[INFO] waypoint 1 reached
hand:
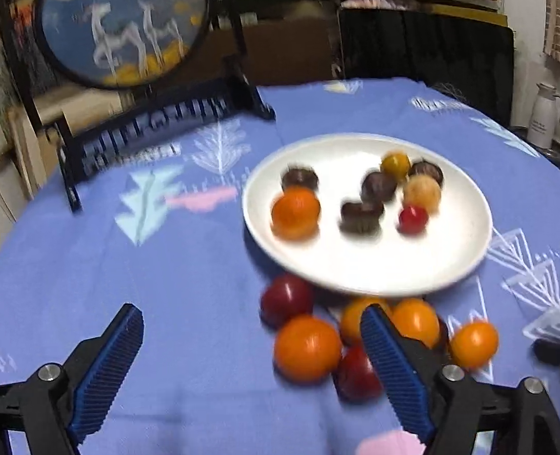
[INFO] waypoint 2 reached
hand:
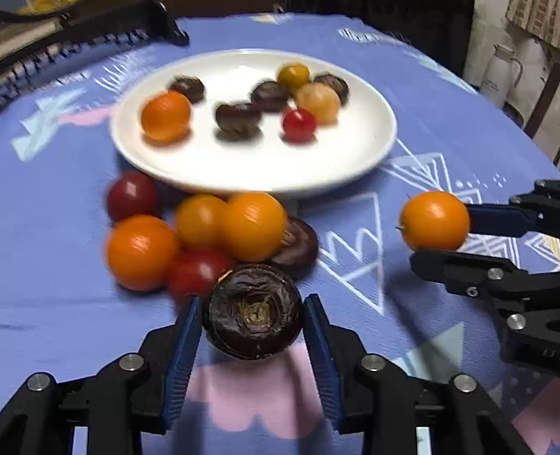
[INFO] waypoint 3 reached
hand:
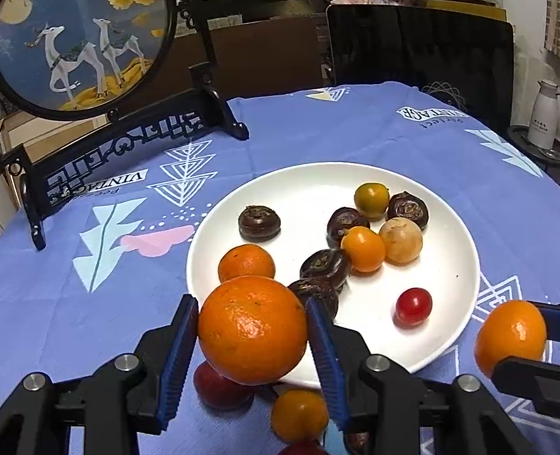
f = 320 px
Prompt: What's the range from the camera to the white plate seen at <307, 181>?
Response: 35.5 cm

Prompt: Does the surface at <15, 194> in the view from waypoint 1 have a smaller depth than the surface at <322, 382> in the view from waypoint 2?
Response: nope

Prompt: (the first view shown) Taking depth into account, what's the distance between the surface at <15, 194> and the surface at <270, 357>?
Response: 155.8 cm

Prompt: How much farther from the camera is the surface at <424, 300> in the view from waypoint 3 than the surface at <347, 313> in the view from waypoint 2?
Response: 4.0 cm

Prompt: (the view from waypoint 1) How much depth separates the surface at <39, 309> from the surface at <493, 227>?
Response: 4.5 cm

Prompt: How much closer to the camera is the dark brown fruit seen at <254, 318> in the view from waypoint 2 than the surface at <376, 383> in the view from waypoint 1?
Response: 4.9 cm

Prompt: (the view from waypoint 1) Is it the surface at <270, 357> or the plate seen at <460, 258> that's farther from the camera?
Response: the plate seen at <460, 258>

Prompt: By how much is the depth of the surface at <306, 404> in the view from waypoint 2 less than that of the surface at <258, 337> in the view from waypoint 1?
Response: 9.0 cm

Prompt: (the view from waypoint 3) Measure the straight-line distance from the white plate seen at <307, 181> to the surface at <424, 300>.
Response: 19.4 cm

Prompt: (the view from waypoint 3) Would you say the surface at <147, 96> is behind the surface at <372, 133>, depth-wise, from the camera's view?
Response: yep

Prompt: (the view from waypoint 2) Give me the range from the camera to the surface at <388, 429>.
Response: 5.6 cm

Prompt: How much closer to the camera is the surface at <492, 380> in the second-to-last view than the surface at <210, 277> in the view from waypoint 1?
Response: 13.8 cm

